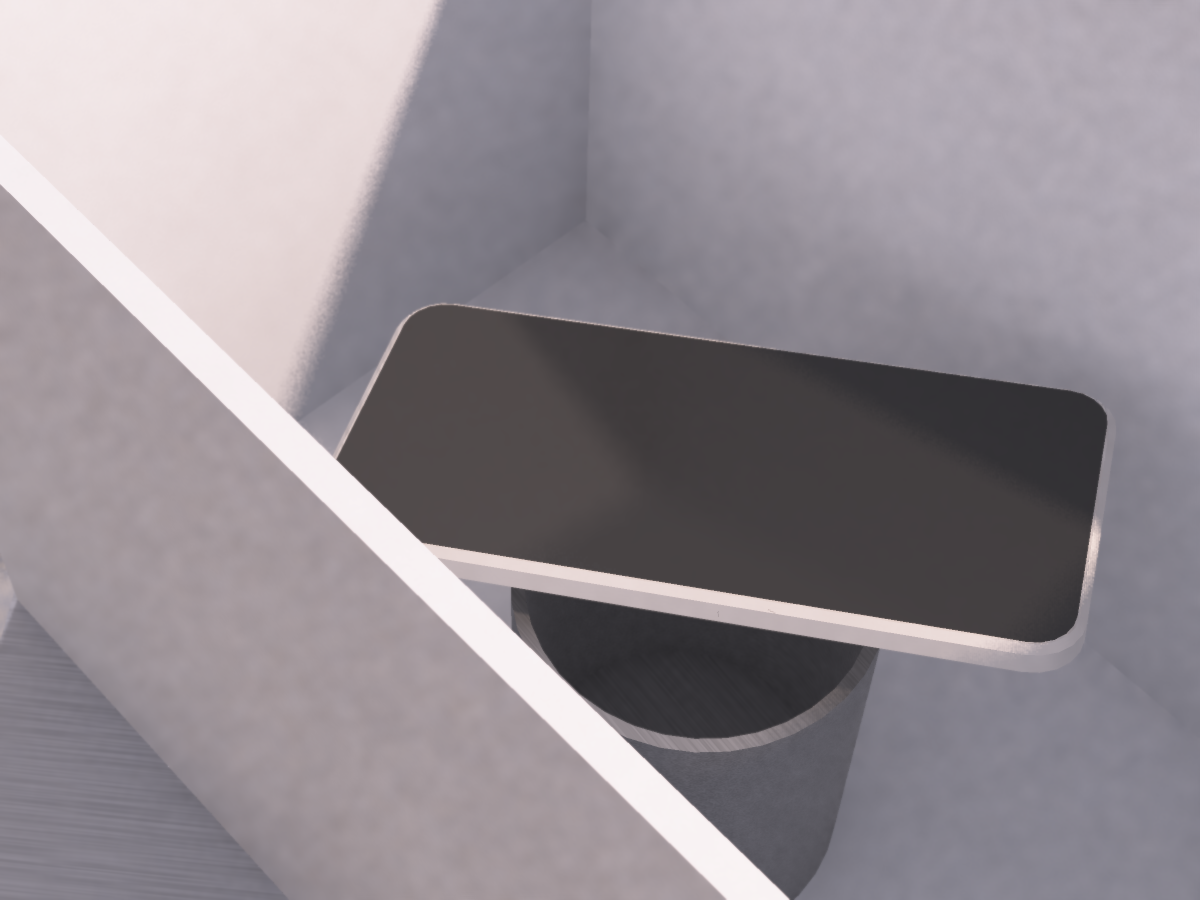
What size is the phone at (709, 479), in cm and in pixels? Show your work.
Real size ≈ 15.9 cm
Endpoints: (348, 425), (1099, 538)
Size in the image = √((1099 − 348)² + (538 − 425)²) = 759 px
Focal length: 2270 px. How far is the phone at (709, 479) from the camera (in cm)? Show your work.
Distance from the camera = focal length × real size ÷ size in the image = 2270 × 15.9 ÷ 759 = 47.6 cm
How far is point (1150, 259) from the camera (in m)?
0.476
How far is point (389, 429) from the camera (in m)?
0.487
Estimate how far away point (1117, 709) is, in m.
0.572
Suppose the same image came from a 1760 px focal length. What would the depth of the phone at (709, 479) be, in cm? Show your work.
Distance from the camera = focal length × real size ÷ size in the image = 1760 × 15.9 ÷ 759 = 36.9 cm
